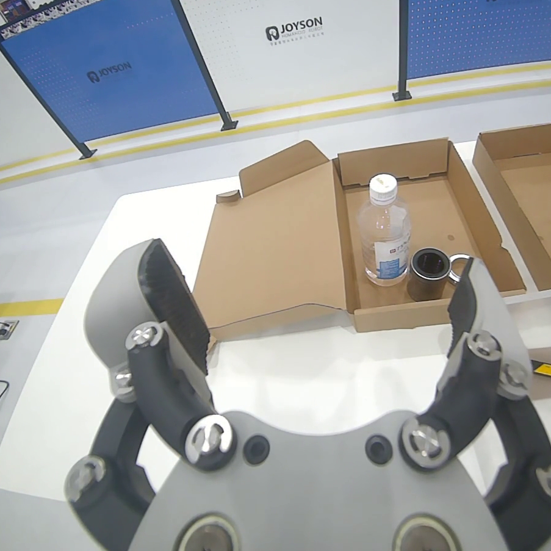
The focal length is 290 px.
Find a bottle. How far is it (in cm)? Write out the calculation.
Pixel: (384, 220)
Edge pixels: (360, 234), (410, 226)
Size in the image = √((410 - 360)² + (234 - 226)²) = 51 px
Real size ≈ 6.1 cm
Depth = focal length · real size / size in the image = 290 · 6.1 / 51 = 34.7 cm
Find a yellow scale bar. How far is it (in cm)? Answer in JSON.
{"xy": [547, 370], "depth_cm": 33.4}
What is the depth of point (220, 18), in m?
1.963
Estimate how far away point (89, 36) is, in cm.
201.7
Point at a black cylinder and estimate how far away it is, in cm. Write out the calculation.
Pixel: (430, 265)
Edge pixels: (410, 272), (447, 277)
Size in the image = √((447 - 410)² + (277 - 272)²) = 37 px
Real size ≈ 4.5 cm
Depth = focal length · real size / size in the image = 290 · 4.5 / 37 = 35.3 cm
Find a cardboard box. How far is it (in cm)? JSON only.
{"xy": [281, 258], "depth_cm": 46.0}
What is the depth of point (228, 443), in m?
0.059
